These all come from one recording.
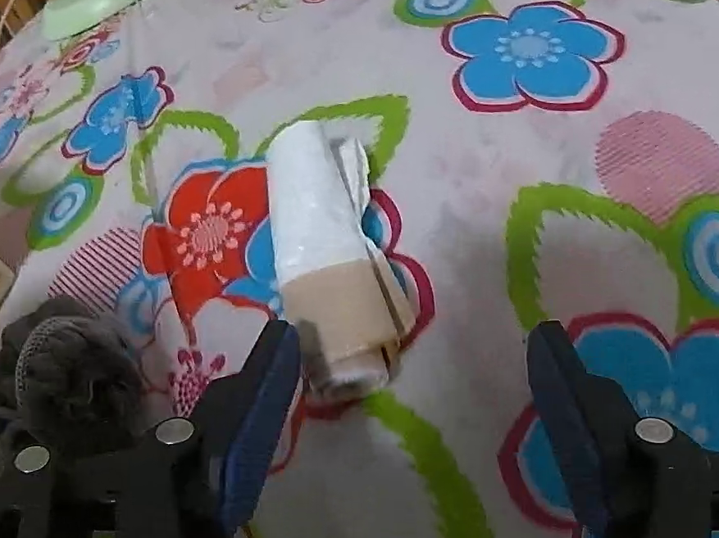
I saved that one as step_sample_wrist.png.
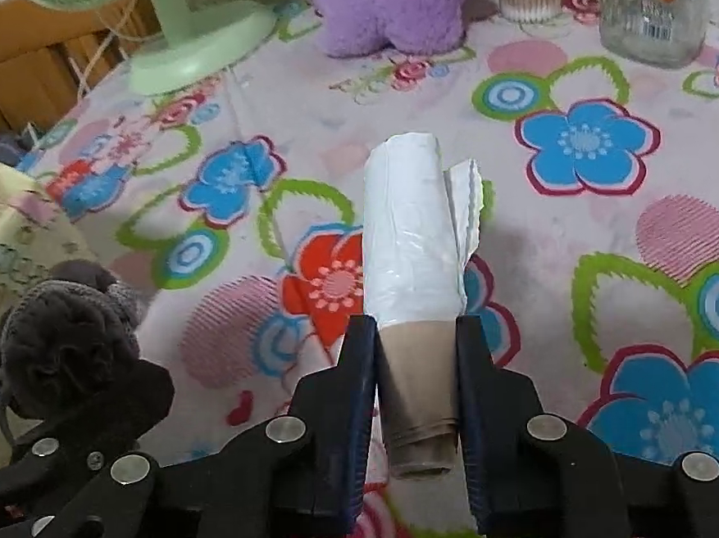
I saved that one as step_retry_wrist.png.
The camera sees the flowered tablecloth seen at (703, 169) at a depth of 24.4 centimeters.
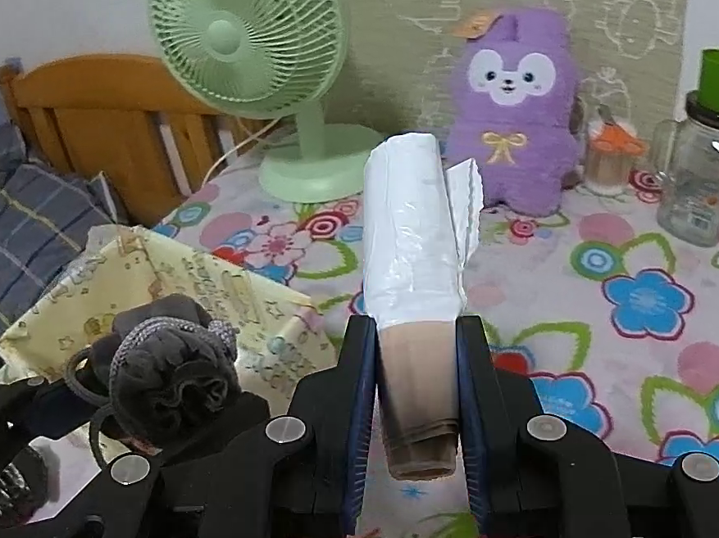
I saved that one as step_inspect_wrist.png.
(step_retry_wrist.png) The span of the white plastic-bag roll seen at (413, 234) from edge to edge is 2.5 centimeters.
